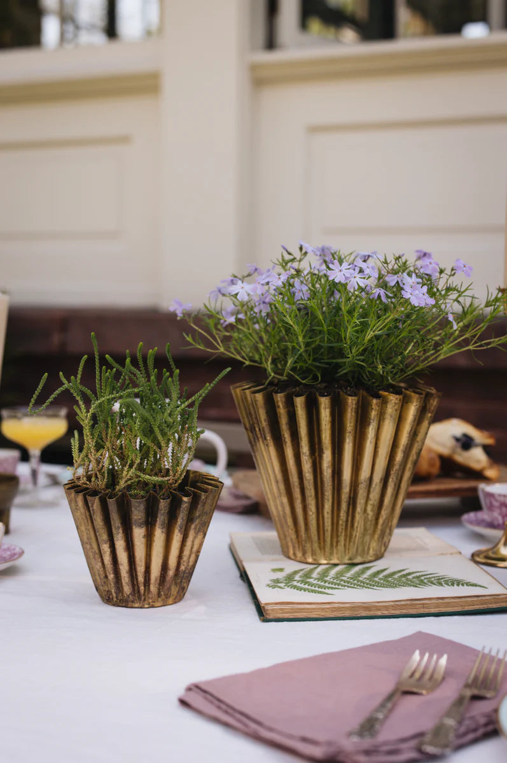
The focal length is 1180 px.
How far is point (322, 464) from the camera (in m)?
1.02
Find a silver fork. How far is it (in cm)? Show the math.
Pixel: (405, 683)
Edge pixels: (353, 739), (446, 655)
Apparent span = sqrt((446 - 353)^2 + (739 - 655)^2) = 125 px
Actual span: about 8.5 cm
Distance = focal length * actual span / apparent span = 1180 * 8.5 / 125 = 80.2 cm
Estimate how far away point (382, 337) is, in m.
1.01
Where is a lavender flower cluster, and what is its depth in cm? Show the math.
Pixel: (334, 271)
Edge pixels: (172, 302), (472, 268)
Apparent span = sqrt((472 - 172)^2 + (302 - 268)^2) = 302 px
Actual span: about 26.1 cm
Distance = focal length * actual span / apparent span = 1180 * 26.1 / 302 = 102.0 cm
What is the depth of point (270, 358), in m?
1.03
